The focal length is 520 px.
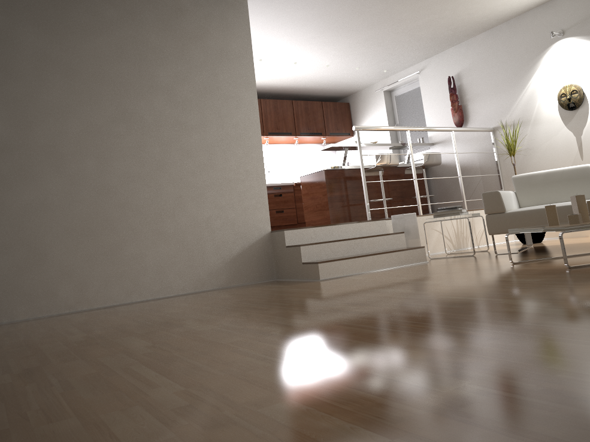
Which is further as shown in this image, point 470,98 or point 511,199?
point 470,98

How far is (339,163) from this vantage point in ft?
32.4

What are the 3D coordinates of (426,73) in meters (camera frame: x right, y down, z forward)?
(2.01, -2.25, 7.77)

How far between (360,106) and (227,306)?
6.58 m

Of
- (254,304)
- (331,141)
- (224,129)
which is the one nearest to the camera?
(254,304)

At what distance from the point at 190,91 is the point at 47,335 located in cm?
253

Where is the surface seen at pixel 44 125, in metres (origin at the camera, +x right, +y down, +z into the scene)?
(-1.98, -0.75, 4.08)

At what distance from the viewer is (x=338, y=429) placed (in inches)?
43.1

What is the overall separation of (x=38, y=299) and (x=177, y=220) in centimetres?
120

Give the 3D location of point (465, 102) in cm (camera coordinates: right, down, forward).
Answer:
(240, -166, 721)

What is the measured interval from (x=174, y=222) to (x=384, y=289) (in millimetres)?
2084

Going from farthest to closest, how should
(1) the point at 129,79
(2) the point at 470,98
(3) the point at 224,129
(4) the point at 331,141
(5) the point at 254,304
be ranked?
(4) the point at 331,141 → (2) the point at 470,98 → (3) the point at 224,129 → (1) the point at 129,79 → (5) the point at 254,304

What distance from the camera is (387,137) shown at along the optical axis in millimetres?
8667

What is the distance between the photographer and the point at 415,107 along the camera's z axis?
8.23m

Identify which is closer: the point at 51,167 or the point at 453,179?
the point at 51,167

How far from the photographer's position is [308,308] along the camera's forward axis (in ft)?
9.28

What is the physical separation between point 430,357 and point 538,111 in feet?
18.6

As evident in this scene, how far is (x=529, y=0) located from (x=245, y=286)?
183 inches

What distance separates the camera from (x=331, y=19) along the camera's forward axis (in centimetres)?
581

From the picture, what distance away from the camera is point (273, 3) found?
524 centimetres

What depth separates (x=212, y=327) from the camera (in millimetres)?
2583

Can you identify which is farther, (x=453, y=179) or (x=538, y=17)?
(x=453, y=179)

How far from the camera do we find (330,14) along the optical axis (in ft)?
18.6
